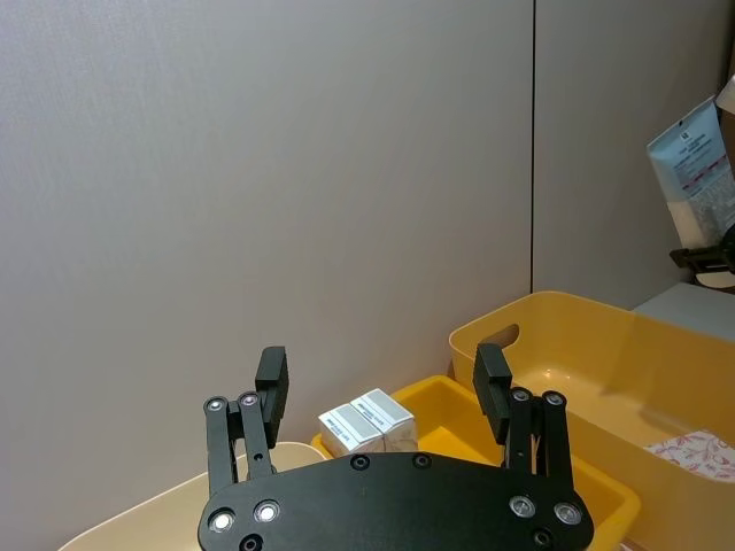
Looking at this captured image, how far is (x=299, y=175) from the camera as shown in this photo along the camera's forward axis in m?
0.40

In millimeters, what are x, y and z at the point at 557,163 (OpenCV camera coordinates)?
(246, -146, 577)

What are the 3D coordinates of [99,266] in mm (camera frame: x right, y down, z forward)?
(-198, -8, 333)

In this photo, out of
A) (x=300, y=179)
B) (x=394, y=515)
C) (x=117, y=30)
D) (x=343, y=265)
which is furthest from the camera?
(x=343, y=265)

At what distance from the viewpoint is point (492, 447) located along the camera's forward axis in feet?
1.58

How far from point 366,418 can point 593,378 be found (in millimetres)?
337

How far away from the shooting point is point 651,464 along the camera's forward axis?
0.34 m

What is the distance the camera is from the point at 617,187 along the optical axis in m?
0.66

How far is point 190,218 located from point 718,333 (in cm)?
75.9

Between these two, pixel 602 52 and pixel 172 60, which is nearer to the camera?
pixel 172 60

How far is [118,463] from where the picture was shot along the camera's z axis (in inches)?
14.81

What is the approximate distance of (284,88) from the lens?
0.37m

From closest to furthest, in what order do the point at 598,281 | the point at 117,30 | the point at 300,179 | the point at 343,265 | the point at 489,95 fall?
1. the point at 117,30
2. the point at 300,179
3. the point at 343,265
4. the point at 489,95
5. the point at 598,281

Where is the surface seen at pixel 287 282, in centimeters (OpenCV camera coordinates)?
(-7.3, 0.5, 41.9)

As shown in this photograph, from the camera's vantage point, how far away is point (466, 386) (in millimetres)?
508

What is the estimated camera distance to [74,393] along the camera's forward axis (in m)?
0.34

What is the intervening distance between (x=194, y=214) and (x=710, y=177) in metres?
0.45

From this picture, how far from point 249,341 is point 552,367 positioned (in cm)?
42.9

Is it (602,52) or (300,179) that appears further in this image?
(602,52)

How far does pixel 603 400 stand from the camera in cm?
56.5

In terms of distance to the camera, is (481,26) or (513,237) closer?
(481,26)

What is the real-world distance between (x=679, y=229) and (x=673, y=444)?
0.774 feet

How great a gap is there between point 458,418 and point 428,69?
37.9 cm
